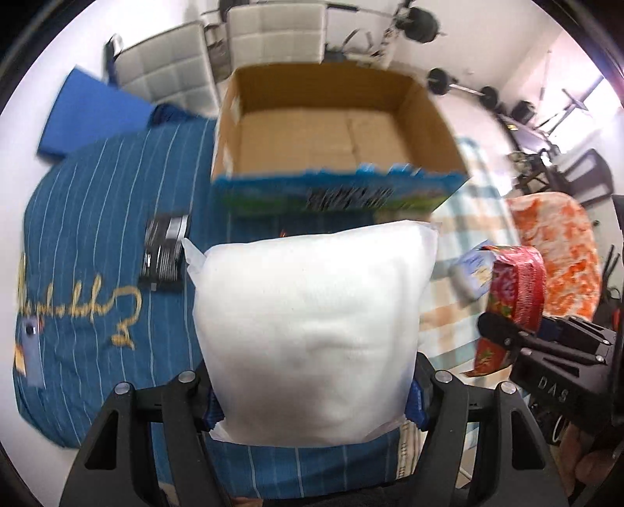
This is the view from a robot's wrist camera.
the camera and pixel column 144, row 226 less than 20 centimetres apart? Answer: No
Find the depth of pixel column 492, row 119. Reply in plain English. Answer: Looks like 169.3 centimetres.
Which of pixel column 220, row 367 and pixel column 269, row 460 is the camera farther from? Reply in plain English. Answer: I think pixel column 269, row 460.
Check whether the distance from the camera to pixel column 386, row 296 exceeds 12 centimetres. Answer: No
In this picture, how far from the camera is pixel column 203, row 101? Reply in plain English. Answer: Approximately 68.4 centimetres.
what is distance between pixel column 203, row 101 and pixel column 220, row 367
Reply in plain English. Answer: It comes to 98.3 centimetres.
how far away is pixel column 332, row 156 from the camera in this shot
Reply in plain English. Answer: Depth: 35.3 centimetres.
